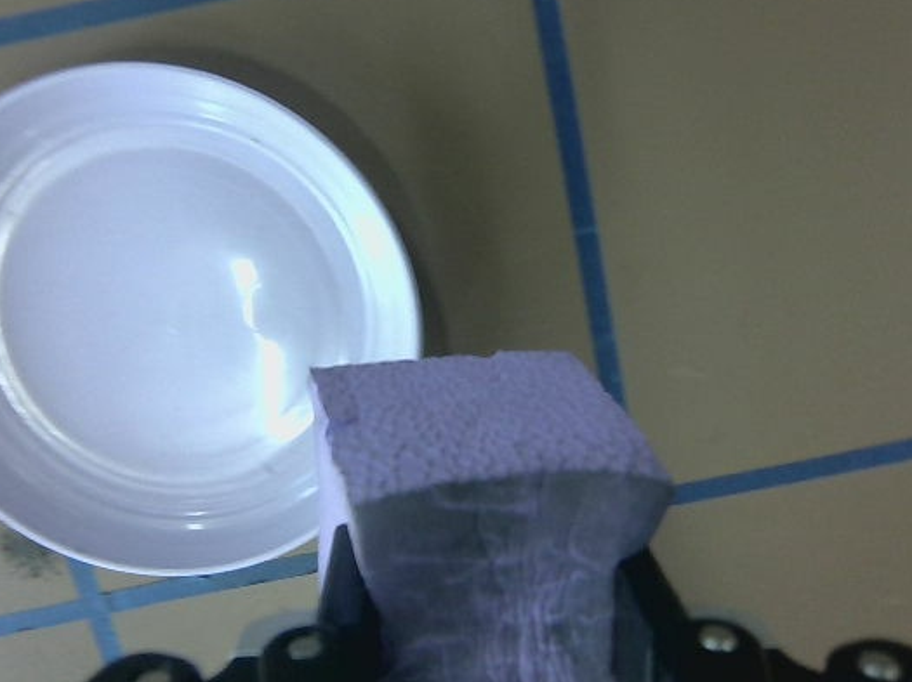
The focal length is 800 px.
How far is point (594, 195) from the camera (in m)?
0.32
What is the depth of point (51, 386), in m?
0.33
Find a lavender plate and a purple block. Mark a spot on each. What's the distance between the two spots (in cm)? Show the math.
Lavender plate: at (124, 313), depth ≈ 32.2 cm
Purple block: at (478, 488), depth ≈ 13.8 cm
Gap across the image ≈ 13.2 cm
Depth gap = 32.2 − 13.8 = 18.4 cm
Total distance = √(gap across the image² + depth gap²) = √(13.2² + 18.4²) = 22.6 cm
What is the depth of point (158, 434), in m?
0.33
